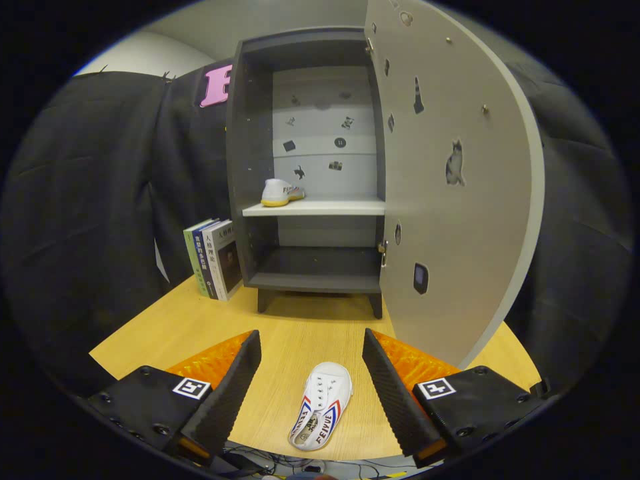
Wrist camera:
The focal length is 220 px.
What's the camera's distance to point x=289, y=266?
57.8 centimeters
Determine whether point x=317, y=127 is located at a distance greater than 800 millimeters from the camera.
no
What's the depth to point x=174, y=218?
85.2 centimeters
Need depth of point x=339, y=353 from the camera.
38.4 centimeters
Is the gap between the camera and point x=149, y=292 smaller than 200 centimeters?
yes
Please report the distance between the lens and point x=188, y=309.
52.3 centimeters
